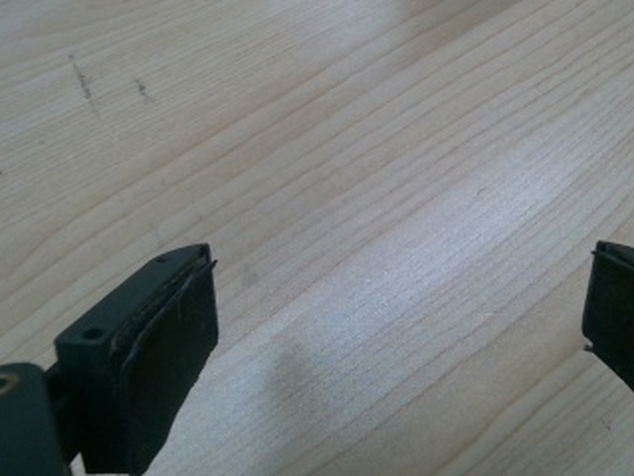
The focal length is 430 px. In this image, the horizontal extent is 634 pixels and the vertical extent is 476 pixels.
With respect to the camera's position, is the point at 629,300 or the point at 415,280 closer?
the point at 629,300

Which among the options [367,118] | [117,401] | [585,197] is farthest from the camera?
[367,118]

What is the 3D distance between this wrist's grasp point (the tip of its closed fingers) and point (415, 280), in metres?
0.03

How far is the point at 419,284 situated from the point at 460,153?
5.3 centimetres

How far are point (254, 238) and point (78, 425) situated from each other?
9.2 cm

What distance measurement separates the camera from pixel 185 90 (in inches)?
7.20

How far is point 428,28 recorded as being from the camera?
18.0 centimetres

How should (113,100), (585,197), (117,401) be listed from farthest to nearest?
1. (113,100)
2. (585,197)
3. (117,401)

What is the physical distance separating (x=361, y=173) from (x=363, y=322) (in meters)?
0.05

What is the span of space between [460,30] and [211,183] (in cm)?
12.2

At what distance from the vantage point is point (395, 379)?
127mm

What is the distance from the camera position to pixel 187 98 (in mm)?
181

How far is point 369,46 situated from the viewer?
0.589 ft

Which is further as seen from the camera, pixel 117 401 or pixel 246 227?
pixel 246 227

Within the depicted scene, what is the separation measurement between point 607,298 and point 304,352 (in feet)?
0.28

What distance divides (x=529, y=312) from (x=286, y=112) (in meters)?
0.12

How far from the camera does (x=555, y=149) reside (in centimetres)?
15.0

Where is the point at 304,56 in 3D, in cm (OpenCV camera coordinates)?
(-0.5, -7.7, 18.2)

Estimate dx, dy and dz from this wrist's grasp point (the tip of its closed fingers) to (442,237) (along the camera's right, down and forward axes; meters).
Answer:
(0.023, -0.007, 0.032)

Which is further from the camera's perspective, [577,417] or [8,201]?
[8,201]

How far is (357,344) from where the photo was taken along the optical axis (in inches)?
5.24

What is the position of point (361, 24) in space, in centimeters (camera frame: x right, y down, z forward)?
(2.0, -9.3, 18.5)

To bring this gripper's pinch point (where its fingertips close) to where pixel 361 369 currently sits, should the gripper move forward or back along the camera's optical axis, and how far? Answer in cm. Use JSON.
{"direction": "forward", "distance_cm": 1.9}

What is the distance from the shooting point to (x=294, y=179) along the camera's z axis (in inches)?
6.26

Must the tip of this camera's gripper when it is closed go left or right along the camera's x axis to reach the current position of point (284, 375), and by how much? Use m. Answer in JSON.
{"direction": "left", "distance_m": 0.030}

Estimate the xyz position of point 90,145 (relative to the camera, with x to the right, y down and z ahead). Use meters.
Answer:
(-0.090, -0.037, 0.177)

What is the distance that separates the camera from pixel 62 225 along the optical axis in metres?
0.16
